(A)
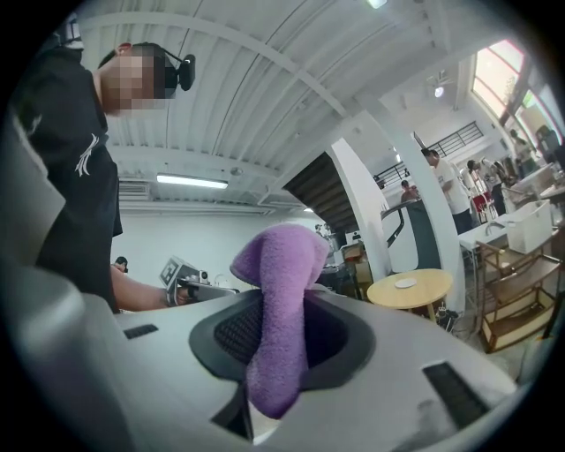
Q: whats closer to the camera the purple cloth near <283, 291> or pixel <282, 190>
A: the purple cloth near <283, 291>
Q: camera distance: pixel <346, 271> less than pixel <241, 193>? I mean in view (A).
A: yes
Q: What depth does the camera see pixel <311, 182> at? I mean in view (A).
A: 281 cm
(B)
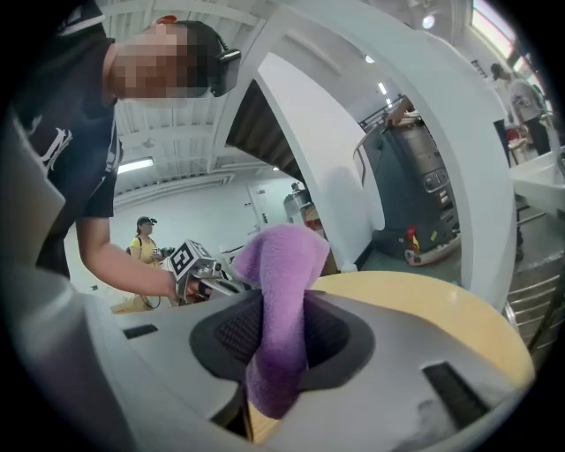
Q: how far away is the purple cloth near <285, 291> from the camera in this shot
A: 9 cm
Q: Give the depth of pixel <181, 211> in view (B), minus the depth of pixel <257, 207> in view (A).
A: -96 cm
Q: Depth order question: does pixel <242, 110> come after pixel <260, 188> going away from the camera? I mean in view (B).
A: no
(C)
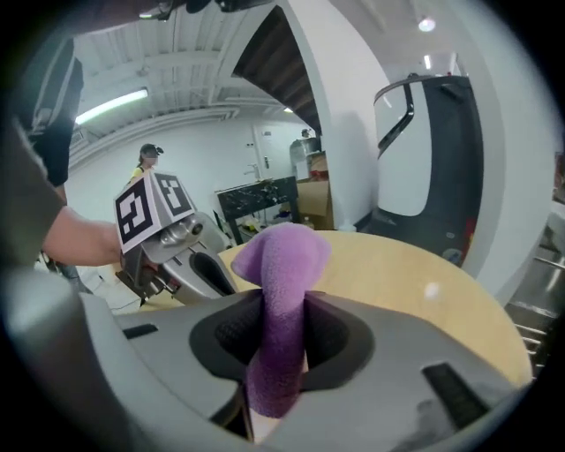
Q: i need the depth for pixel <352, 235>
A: 29 cm
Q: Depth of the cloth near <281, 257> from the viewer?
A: 9 cm
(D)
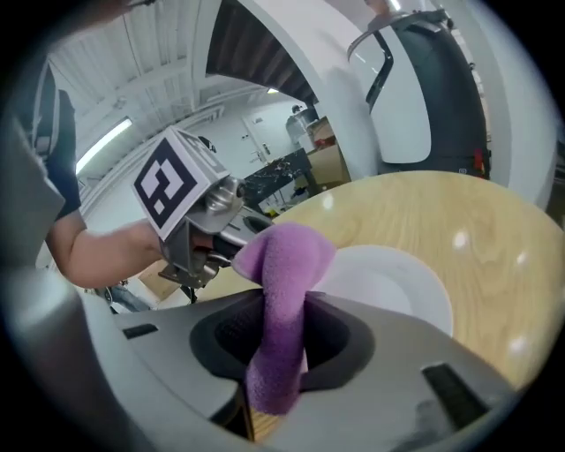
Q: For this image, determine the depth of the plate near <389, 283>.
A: 11 cm
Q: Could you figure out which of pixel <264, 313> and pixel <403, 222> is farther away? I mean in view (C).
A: pixel <403, 222>
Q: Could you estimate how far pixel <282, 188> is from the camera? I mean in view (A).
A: 296 cm
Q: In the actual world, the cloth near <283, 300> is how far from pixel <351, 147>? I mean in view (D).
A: 93 cm
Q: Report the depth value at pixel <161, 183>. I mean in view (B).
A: 247 cm
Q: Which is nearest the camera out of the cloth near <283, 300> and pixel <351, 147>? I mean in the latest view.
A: the cloth near <283, 300>
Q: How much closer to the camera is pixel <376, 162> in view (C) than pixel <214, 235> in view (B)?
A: 209 cm
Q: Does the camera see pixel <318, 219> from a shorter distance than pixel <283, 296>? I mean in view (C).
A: no
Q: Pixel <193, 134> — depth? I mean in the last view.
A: 239 cm
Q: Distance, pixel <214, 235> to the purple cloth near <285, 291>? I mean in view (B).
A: 346 cm
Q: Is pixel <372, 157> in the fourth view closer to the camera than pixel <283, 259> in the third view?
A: no
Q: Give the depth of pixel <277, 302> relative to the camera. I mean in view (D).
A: 8 cm
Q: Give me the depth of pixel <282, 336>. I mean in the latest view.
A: 8 cm
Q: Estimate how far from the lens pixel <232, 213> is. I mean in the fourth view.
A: 13 cm
